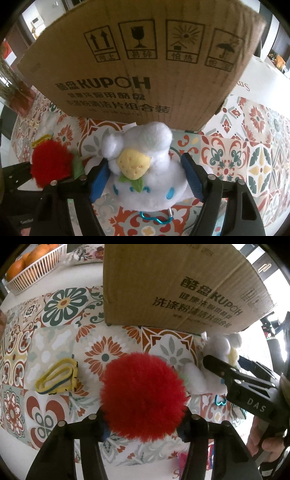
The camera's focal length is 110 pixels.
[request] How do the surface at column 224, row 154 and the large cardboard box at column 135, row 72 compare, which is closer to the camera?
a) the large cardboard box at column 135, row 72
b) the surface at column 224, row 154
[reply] a
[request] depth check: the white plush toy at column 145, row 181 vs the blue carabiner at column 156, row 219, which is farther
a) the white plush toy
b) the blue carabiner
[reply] b
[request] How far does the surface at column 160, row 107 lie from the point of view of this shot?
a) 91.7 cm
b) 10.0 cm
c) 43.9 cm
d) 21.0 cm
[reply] b
